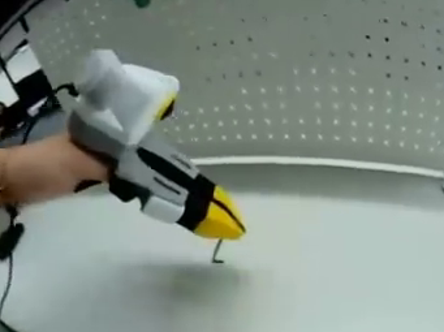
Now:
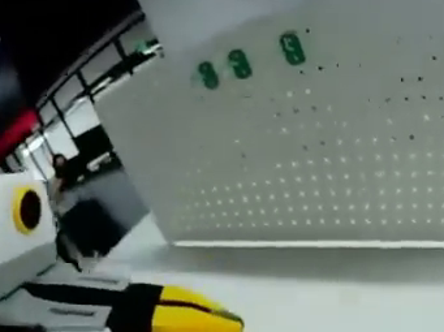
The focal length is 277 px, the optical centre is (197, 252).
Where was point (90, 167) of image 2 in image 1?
[30, 112]
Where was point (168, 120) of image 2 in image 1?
[99, 41]
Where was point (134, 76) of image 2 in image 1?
[68, 1]
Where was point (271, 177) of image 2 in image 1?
[201, 91]
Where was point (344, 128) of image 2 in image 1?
[278, 41]
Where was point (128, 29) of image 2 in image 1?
out of view
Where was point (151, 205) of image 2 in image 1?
hidden
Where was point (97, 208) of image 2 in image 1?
hidden
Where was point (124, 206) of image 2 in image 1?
hidden
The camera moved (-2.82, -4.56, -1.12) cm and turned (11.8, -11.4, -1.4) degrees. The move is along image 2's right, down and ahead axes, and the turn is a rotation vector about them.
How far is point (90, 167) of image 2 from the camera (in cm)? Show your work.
Same point in image 1: (30, 112)
Lens distortion: too large to triangulate
Depth by eye: about 288.2 cm
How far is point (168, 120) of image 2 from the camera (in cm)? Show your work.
Same point in image 1: (99, 41)
Lens distortion: too large to triangulate
Depth by eye: about 42.8 cm
